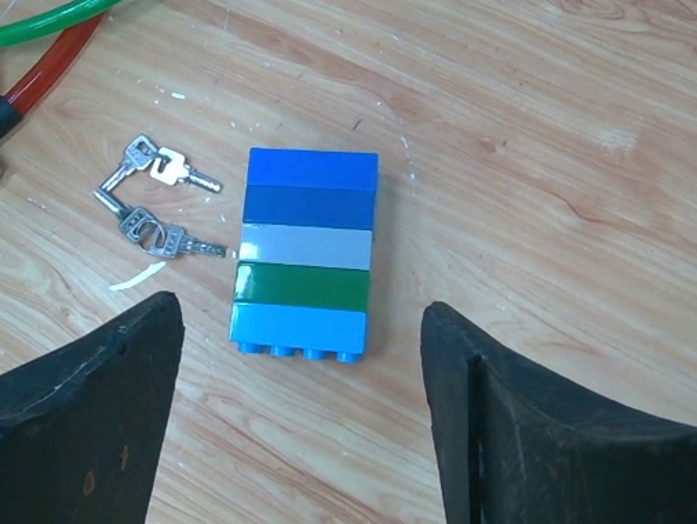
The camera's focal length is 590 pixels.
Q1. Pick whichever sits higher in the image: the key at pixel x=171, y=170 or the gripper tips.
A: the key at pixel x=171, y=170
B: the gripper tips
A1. A

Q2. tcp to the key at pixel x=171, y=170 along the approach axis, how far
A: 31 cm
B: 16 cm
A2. B

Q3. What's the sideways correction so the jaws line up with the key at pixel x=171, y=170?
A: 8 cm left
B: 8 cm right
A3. A

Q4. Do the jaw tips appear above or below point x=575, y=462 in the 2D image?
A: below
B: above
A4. B

